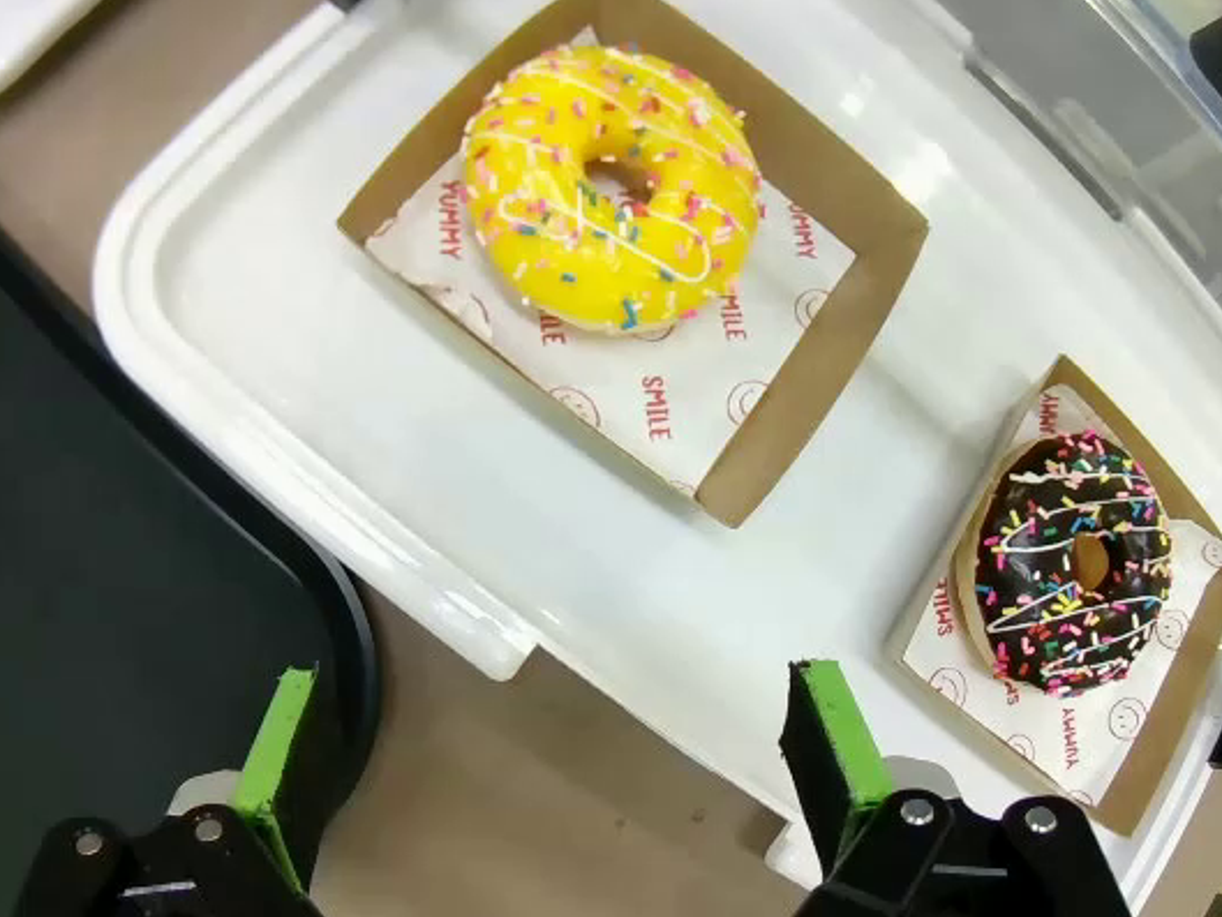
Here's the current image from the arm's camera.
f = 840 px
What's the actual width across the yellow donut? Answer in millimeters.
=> 87 mm
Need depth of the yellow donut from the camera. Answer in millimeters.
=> 227 mm
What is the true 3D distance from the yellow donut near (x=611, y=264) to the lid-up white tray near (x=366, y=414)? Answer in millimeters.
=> 84 mm
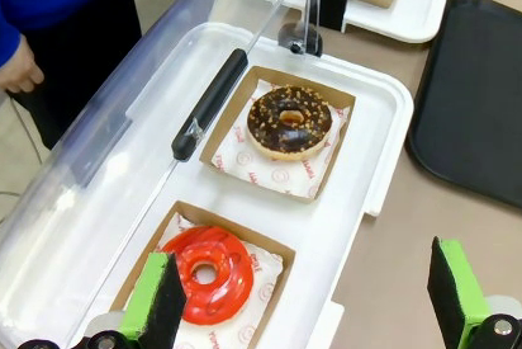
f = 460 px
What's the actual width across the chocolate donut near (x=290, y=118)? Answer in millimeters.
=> 92 mm
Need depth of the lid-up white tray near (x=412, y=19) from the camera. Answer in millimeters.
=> 633 mm
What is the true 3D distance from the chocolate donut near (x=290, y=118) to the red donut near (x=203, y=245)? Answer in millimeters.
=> 174 mm
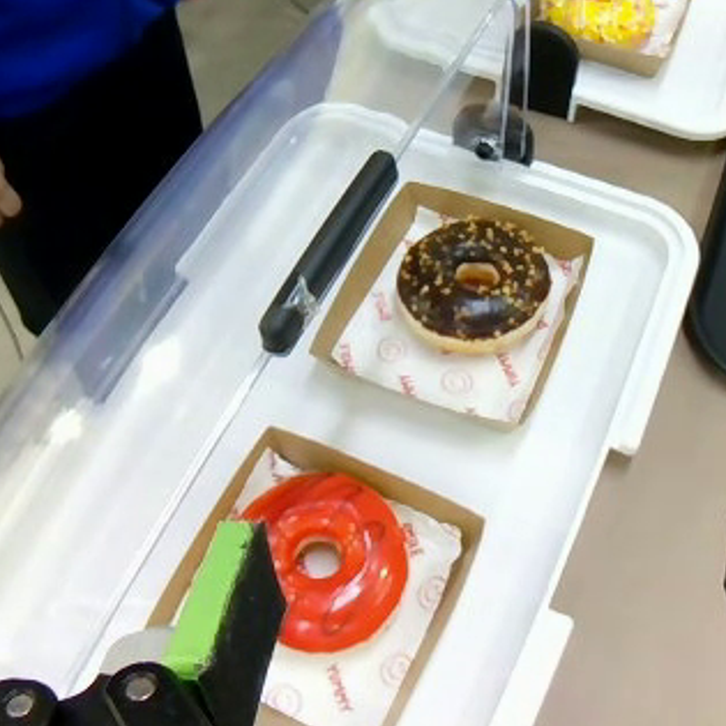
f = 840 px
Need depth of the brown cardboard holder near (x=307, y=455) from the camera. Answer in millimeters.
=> 438 mm
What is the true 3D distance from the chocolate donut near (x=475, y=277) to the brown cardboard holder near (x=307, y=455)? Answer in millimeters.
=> 150 mm
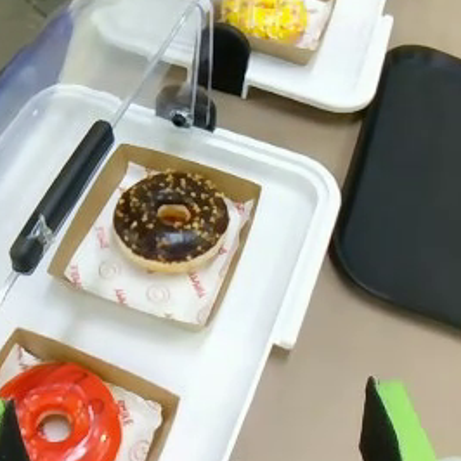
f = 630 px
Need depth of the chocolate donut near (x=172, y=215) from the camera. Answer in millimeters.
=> 507 mm
